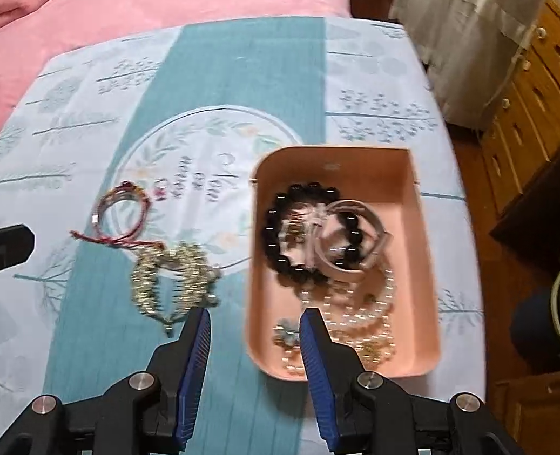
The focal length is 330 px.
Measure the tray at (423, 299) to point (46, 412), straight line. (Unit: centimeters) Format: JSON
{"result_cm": 23.5}
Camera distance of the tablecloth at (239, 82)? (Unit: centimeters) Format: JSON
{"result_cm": 37.7}
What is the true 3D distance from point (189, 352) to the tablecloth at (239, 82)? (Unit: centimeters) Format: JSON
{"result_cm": 36.1}
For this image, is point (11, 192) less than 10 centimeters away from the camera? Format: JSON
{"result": false}
